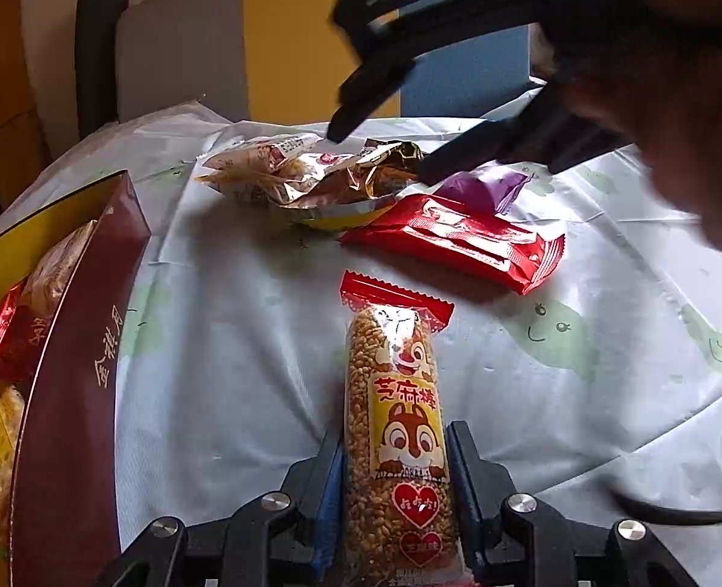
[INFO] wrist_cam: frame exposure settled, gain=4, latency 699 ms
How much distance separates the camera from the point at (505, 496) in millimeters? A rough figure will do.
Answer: 73 millimeters.
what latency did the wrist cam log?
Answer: The wrist cam logged a latency of 699 ms.
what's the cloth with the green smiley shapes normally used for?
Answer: It's used to cover and protect a table top.
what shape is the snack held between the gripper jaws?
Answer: It's a long, narrow bar with rounded edges.
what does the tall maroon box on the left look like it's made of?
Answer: Cardboard
